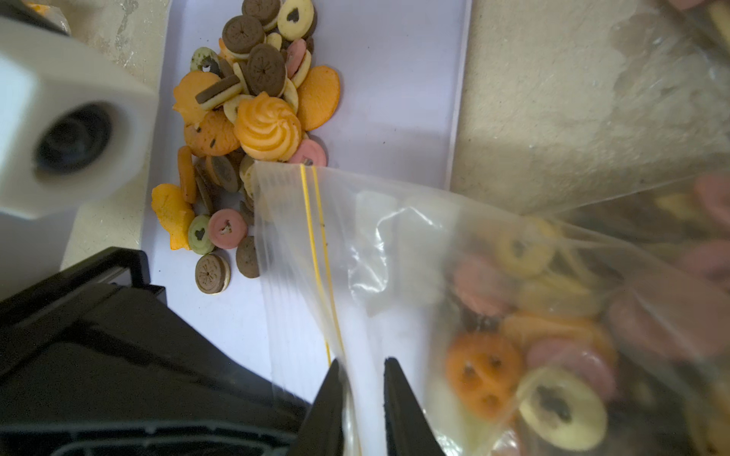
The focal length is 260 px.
the spot at pixel (475,22) further from lens than the spot at pixel (587,52) Answer: yes
the spot at pixel (64,411) further from lens than the spot at pixel (522,160) Answer: no
the spot at pixel (466,410) further from lens than the spot at pixel (110,49) Answer: no
what's the real distance the spot at pixel (522,160) to the spot at pixel (587,52)
(Unit: centimetres) Answer: 5.8
